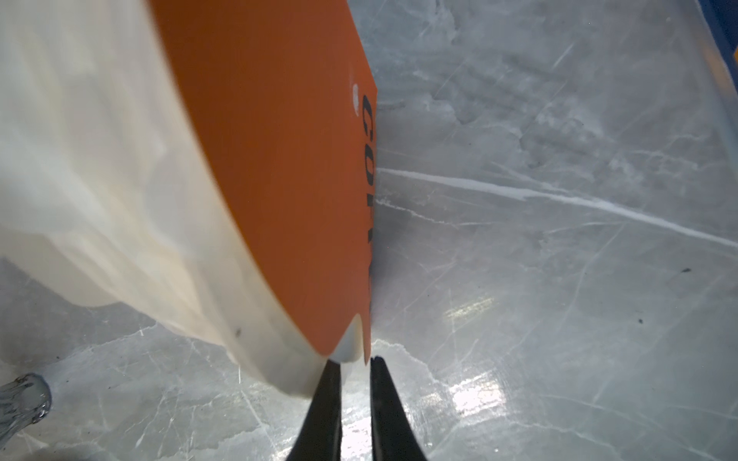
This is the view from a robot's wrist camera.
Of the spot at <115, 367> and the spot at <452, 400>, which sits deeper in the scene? The spot at <115, 367>.
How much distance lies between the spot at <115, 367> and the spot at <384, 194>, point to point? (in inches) 8.1 in.
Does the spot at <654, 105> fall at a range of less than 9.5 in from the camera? Yes.
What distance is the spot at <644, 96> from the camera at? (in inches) 5.0 in.
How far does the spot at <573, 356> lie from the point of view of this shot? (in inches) 5.3 in.
